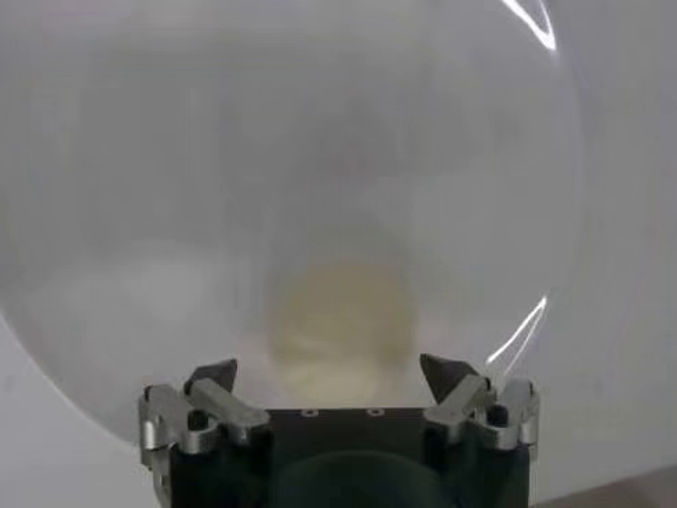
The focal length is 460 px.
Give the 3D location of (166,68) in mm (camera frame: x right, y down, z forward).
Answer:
(-81, -86, 208)

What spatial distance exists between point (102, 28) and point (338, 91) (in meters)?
0.113

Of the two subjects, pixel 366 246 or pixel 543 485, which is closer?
pixel 366 246

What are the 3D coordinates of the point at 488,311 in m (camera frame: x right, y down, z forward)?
(0.090, 0.034, 0.277)

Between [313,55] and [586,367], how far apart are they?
26.0cm

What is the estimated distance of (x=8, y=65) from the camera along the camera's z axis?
0.186 metres

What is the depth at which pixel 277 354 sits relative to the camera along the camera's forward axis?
0.818 feet

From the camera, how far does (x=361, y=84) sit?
0.783 feet

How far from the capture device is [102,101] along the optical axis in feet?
0.657

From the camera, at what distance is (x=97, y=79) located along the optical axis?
19.9 cm

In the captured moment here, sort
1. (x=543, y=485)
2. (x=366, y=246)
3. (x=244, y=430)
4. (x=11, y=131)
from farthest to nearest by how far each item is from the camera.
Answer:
(x=543, y=485) > (x=366, y=246) > (x=11, y=131) > (x=244, y=430)

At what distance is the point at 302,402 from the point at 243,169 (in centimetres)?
13.4

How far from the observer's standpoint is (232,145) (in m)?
0.220

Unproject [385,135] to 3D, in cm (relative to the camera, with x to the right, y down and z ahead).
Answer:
(2.5, -6.3, 24.6)

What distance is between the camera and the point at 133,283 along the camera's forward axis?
21.2cm

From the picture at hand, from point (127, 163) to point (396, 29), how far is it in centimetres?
15.3

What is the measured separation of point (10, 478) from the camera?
0.668 feet

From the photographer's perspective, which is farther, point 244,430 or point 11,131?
point 11,131

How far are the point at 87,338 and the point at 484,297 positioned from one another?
21.7 cm

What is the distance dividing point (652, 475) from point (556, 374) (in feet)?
0.408

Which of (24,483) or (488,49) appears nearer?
(24,483)

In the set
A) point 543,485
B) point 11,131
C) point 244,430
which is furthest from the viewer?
point 543,485

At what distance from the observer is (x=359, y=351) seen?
0.826ft
